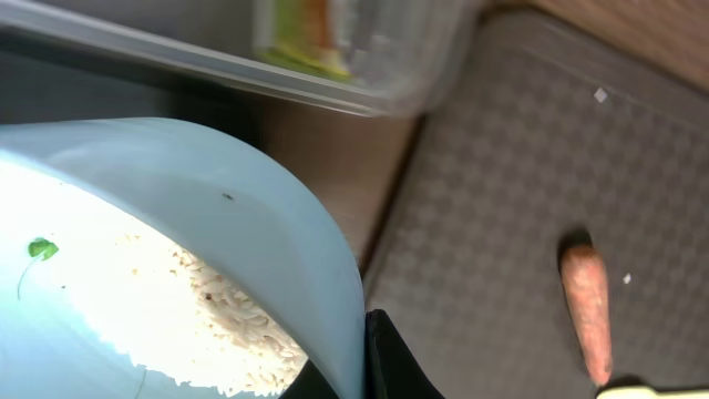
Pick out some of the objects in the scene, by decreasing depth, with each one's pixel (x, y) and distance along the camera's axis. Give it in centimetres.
1. gray textured tray: [547, 129], 23.5 cm
2. orange carrot: [583, 270], 23.4 cm
3. clear plastic container: [403, 54], 21.2 cm
4. green leaf: [44, 247], 9.9 cm

